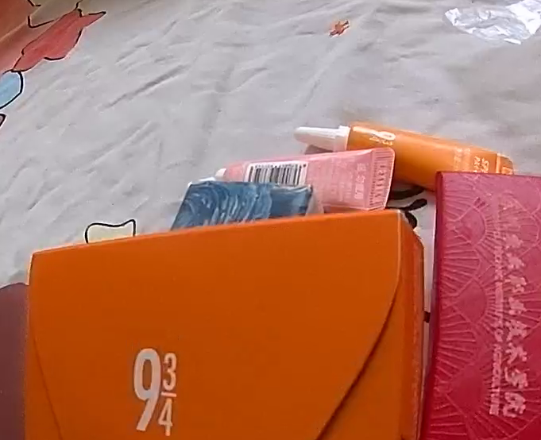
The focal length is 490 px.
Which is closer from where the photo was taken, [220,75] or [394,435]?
[394,435]

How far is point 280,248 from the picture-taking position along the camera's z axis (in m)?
0.09

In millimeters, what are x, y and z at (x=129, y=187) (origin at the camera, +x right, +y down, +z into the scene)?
(-58, -15, 199)

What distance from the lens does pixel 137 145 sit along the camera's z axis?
0.702 feet

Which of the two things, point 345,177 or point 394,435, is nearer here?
point 394,435

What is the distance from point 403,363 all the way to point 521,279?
0.04 metres

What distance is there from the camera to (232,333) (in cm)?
9.1

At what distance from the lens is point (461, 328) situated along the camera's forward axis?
9.5cm

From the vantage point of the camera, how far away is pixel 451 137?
0.17 meters

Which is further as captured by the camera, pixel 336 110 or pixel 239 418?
pixel 336 110

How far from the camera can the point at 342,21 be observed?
8.71 inches

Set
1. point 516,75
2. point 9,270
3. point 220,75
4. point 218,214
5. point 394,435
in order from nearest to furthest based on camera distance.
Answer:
point 394,435
point 218,214
point 516,75
point 9,270
point 220,75

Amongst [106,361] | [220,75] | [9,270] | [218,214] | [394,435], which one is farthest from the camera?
[220,75]

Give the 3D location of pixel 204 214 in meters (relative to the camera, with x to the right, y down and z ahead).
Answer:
(-0.020, -0.002, 0.148)

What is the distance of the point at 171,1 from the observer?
29.5 centimetres

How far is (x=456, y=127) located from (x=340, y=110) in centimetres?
4.5

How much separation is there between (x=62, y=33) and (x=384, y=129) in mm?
286

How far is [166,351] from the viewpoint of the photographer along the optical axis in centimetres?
9.7

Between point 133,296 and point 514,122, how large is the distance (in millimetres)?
144

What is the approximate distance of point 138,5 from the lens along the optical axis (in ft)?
1.02

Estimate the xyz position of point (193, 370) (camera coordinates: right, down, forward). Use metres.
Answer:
(-0.015, 0.030, 0.093)

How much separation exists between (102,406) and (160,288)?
3.1 cm

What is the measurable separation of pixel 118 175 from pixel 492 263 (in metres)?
0.16
